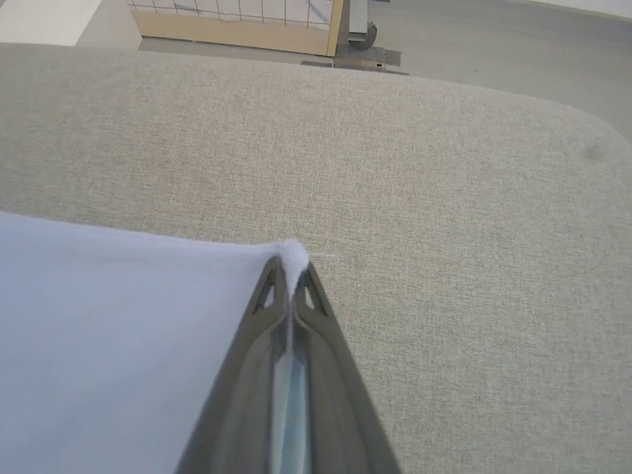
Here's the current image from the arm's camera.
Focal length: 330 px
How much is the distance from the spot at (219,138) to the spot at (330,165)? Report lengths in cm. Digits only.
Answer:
8.3
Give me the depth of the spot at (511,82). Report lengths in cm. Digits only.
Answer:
79.0
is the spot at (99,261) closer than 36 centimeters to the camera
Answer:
Yes.
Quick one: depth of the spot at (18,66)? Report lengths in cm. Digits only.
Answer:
24.4
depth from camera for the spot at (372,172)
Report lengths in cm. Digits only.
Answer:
23.4
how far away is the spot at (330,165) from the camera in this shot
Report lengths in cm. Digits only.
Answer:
23.2
